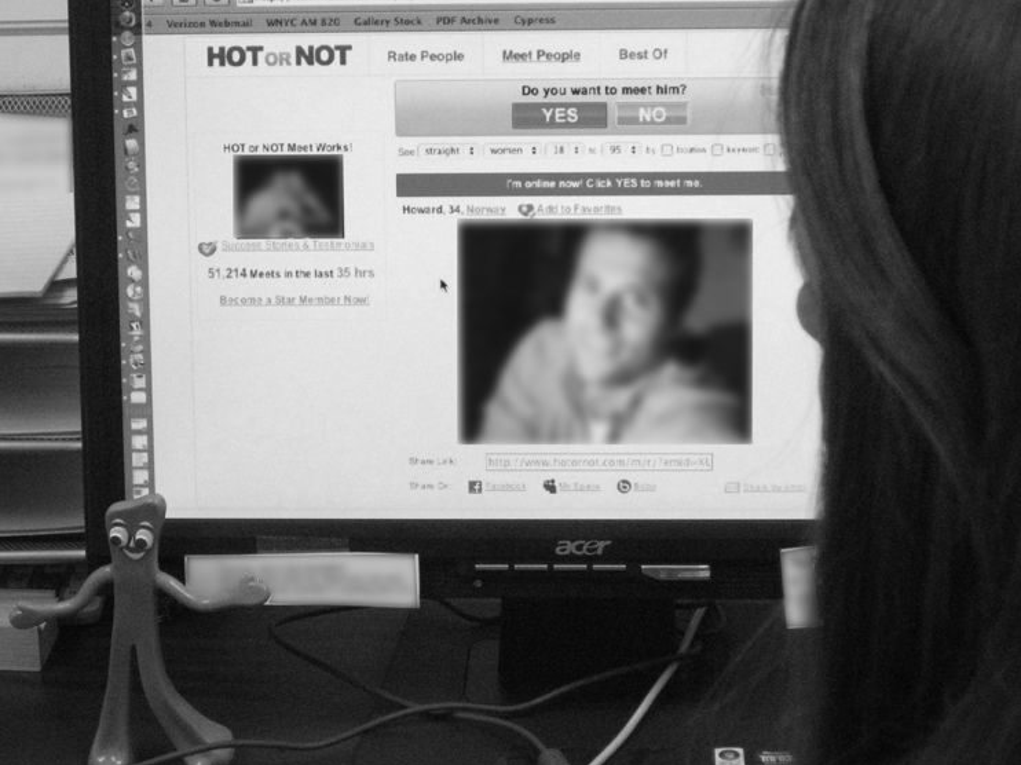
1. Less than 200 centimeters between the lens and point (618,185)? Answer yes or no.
Yes
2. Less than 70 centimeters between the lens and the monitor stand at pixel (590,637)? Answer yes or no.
No
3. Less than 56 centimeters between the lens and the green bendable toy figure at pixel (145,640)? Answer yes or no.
No
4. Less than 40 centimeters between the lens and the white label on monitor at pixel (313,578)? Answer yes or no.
No
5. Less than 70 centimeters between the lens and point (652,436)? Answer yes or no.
No
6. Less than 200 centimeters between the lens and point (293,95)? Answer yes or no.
Yes
